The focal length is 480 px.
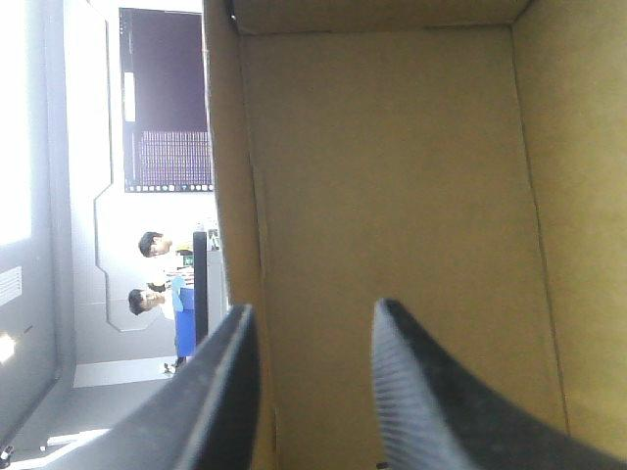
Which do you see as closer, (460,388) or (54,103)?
(460,388)

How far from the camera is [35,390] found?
4.138 m

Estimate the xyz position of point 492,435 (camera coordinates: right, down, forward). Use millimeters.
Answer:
(24, 30, 65)

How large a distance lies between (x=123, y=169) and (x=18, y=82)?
3.348 ft

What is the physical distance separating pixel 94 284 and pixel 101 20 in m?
2.260

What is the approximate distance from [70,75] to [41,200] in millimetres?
1024

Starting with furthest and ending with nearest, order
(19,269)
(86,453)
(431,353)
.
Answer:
1. (19,269)
2. (431,353)
3. (86,453)

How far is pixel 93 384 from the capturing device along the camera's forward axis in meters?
4.629

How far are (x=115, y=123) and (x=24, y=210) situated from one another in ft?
3.192

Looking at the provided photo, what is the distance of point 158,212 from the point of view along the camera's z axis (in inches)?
170.02

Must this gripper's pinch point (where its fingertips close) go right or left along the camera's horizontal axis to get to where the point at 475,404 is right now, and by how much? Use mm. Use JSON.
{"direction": "right", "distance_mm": 23}

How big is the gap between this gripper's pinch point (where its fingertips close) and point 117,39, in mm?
4347

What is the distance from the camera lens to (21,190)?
359.6 cm

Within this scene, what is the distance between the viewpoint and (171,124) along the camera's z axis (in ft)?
13.773

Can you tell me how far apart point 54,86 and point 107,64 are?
441 mm

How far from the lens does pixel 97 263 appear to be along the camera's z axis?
14.161 ft

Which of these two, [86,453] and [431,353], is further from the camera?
[431,353]

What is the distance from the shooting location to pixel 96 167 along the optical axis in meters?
4.122

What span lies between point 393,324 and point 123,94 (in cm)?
435.5

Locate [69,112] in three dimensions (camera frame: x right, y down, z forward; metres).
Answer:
(-1.959, -0.806, 3.983)

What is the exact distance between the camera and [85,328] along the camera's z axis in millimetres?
4564

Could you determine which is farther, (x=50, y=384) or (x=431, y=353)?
(x=50, y=384)

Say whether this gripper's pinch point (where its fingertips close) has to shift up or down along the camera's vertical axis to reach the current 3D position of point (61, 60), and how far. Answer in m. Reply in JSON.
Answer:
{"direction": "up", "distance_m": 1.213}

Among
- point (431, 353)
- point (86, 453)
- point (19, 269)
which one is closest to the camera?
point (86, 453)

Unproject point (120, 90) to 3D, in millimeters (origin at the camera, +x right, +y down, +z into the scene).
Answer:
(-1567, -997, 4034)

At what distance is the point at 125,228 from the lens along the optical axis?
4286 millimetres

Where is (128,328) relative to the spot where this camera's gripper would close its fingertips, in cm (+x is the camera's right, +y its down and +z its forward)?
(-170.7, 108.1, 448.0)
